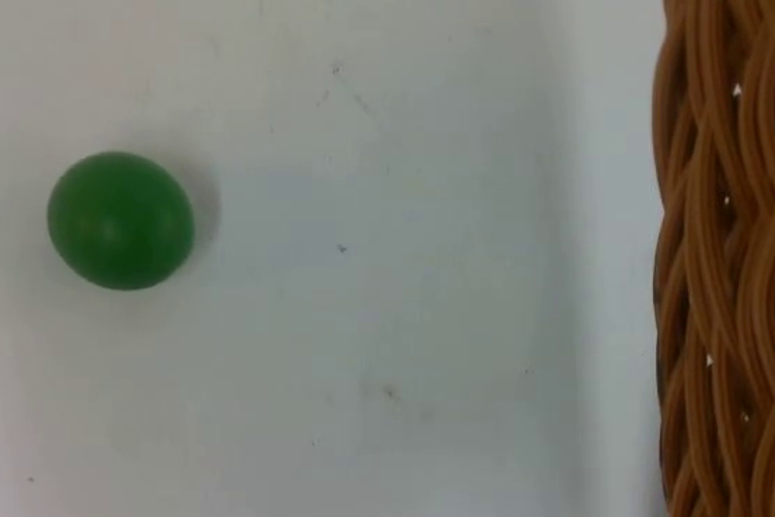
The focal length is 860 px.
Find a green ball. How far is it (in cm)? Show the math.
Pixel: (121, 220)
Edge pixels: (73, 269), (168, 173)
Size in pixels = √((168 − 73)² + (269 − 173)²) = 135 px
Physical size ≈ 4.2 cm
Distance = focal length × physical size ÷ size in pixels = 860 × 4.2 ÷ 135 = 26.8 cm
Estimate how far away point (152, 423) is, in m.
0.30
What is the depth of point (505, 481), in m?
0.35
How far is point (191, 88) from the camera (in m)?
0.31
